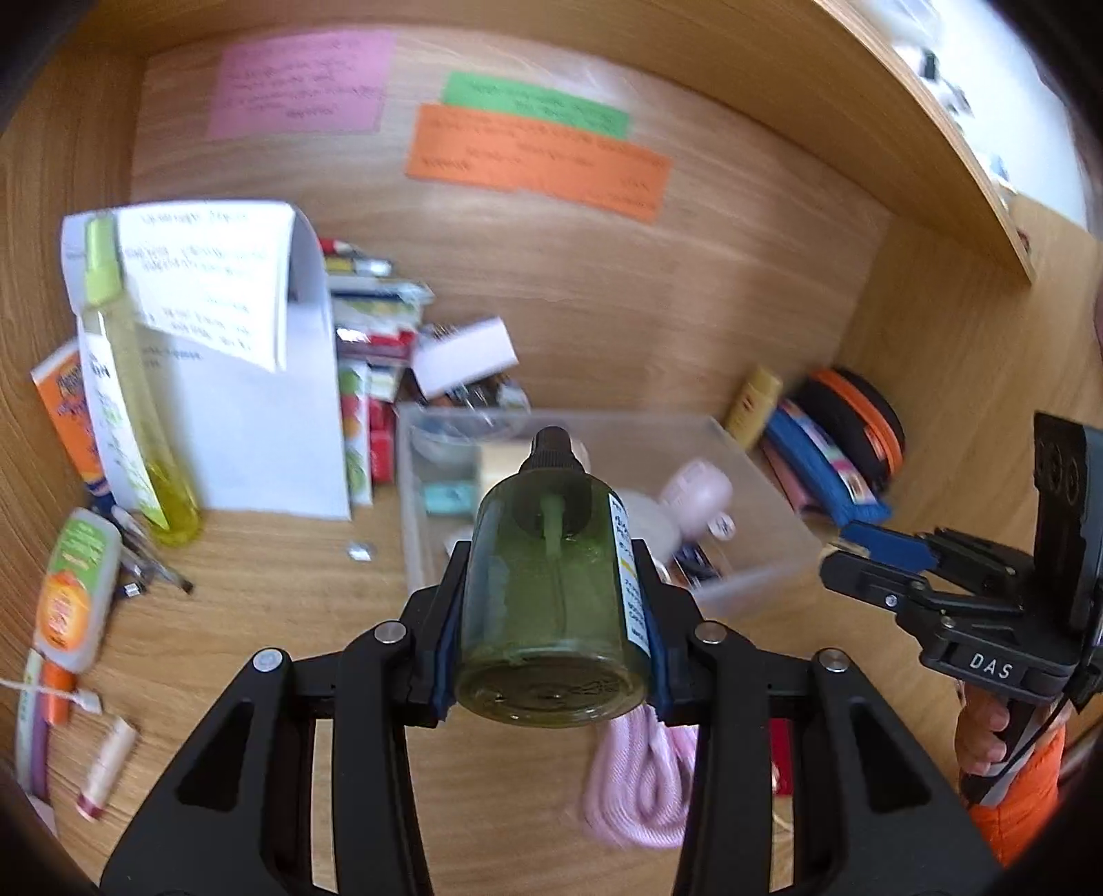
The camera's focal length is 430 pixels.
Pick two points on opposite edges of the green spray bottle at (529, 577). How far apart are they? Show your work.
True size: about 3.8 cm
Endpoints: (468, 569), (643, 593)
Size in the image = sqrt((643 - 468)^2 + (593 - 569)^2) = 177 px
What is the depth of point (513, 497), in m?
0.09
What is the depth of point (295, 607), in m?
0.21
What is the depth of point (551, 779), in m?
0.17
